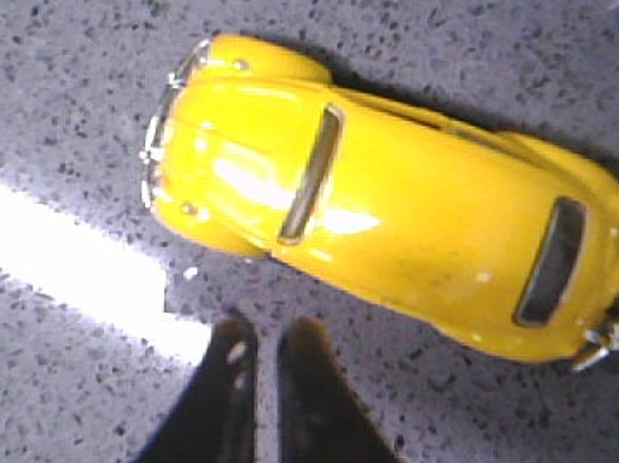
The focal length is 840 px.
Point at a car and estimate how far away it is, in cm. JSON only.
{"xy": [493, 235], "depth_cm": 16.8}
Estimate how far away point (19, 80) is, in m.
0.216
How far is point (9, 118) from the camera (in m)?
0.217
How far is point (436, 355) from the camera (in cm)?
20.4
